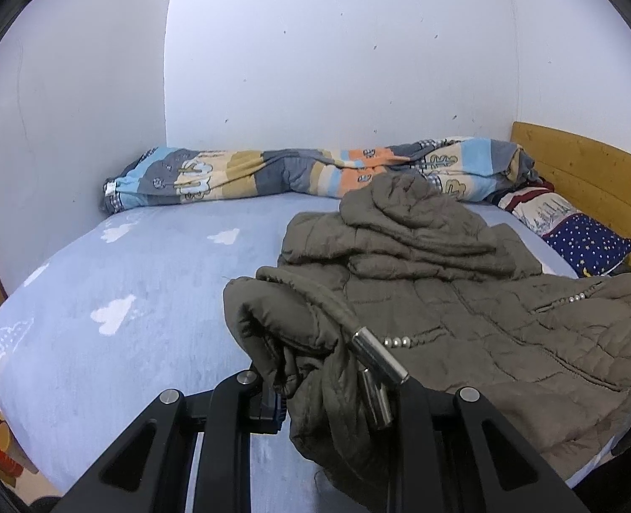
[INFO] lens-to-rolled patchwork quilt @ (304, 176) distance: 78.2 cm.
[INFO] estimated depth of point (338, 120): 110.9 cm.
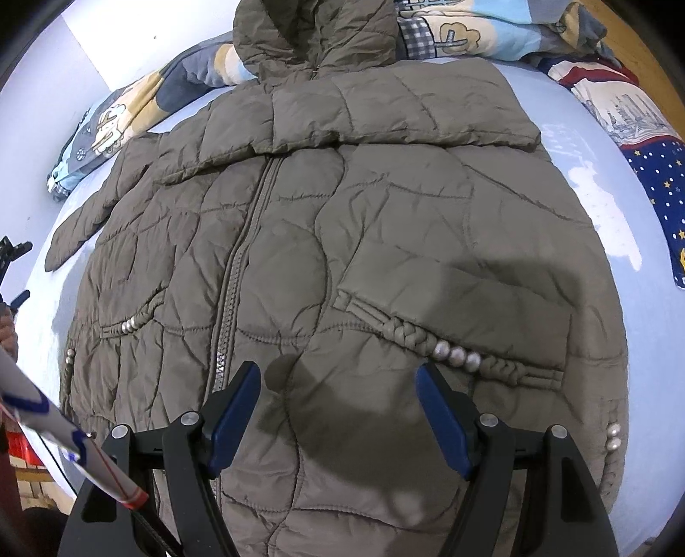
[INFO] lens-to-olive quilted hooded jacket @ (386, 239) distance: 15.4 cm.
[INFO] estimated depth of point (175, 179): 21.3 cm.
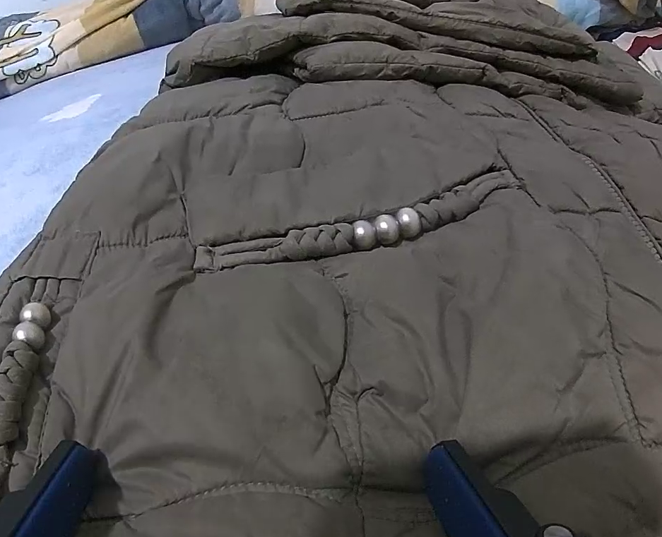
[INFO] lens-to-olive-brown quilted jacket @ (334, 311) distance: 13.0 cm.
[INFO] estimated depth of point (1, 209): 23.6 cm.
